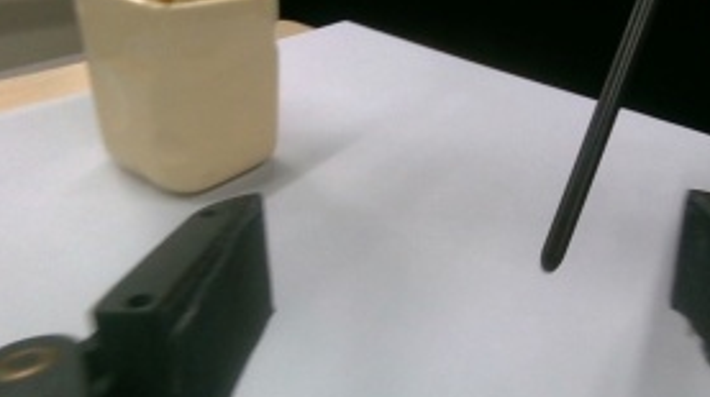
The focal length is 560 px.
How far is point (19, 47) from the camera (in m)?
1.36
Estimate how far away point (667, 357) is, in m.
0.26
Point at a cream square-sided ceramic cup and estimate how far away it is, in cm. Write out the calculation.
Pixel: (180, 55)
Endpoints: (90, 81), (277, 72)
Size in the image = sqrt((277 - 90)**2 + (81 - 72)**2) = 187 px
Actual size ~ 9.8 cm
Depth = focal length * actual size / size in the image = 560 * 9.8 / 187 = 29.3 cm
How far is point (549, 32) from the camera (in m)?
0.90
